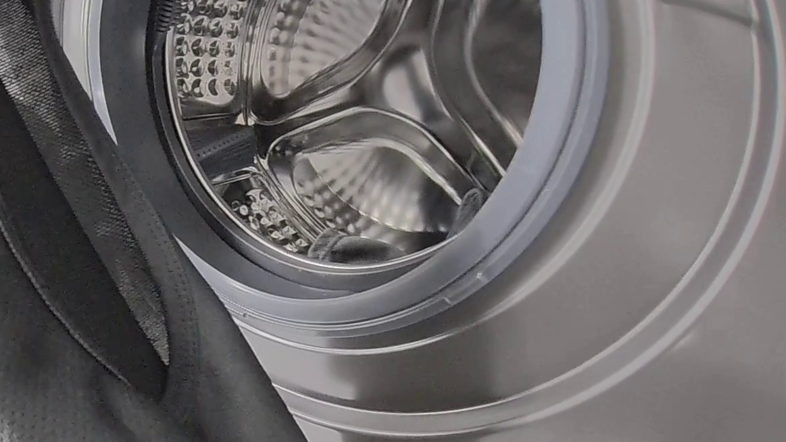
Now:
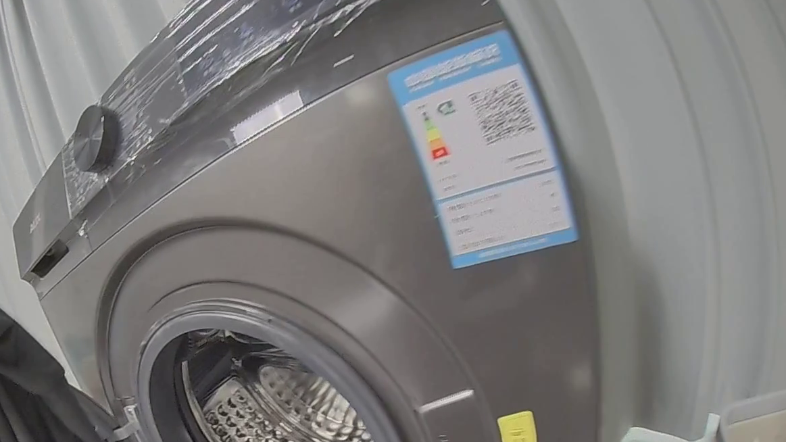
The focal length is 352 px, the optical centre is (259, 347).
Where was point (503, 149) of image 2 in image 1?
out of view
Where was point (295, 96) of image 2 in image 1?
out of view
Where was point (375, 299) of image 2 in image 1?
out of view
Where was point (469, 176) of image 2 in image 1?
out of view
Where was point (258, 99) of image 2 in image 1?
out of view
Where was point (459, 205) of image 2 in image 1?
out of view
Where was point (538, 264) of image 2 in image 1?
out of view
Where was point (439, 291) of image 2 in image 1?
out of view
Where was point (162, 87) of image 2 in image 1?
out of view
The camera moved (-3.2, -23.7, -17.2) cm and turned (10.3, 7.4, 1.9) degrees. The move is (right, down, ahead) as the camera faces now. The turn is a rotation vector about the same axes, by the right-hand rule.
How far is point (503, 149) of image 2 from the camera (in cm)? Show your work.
Match in image 1: out of view, so can't triangulate
Depth ≈ 13.4 cm
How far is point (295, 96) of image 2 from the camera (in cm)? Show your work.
Match in image 1: out of view, so can't triangulate
Depth ≈ 17.4 cm
